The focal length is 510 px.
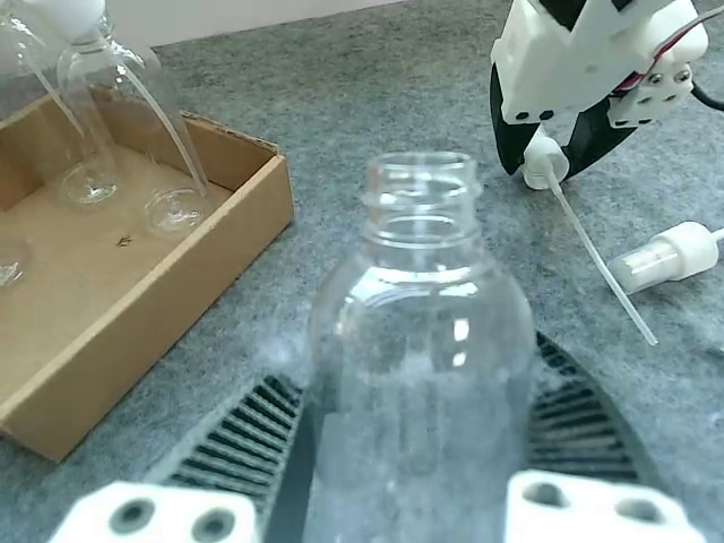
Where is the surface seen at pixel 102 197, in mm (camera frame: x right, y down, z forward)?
(-144, -41, 287)

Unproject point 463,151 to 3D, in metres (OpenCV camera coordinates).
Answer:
(0.059, -0.069, 0.296)

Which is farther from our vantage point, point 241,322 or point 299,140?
point 299,140

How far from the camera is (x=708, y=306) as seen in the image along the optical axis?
0.222m

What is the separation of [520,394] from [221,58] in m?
0.355

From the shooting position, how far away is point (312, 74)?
0.357m

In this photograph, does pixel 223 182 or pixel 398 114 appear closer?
pixel 223 182

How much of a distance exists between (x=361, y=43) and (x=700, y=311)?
285 millimetres

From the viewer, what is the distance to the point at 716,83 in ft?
1.062

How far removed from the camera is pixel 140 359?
0.208 m

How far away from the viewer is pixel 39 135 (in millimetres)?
271

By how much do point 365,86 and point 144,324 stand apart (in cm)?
22.2

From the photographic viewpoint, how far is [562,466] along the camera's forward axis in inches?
3.53

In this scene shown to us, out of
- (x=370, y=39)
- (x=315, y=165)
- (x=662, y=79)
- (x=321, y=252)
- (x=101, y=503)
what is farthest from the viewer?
(x=370, y=39)

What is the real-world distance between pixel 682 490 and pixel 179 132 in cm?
26.1

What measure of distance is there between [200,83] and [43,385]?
0.253 meters

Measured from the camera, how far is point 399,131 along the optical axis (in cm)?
31.1

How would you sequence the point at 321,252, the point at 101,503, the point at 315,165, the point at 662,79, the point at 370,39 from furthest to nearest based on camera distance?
the point at 370,39 > the point at 315,165 > the point at 321,252 > the point at 662,79 > the point at 101,503

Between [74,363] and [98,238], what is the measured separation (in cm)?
10.8

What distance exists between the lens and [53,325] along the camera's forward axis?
0.234 m

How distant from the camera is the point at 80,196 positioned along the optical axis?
0.288m

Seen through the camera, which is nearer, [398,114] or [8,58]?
[8,58]

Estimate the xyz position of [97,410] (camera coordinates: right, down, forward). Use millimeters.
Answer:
(-102, 54, 200)
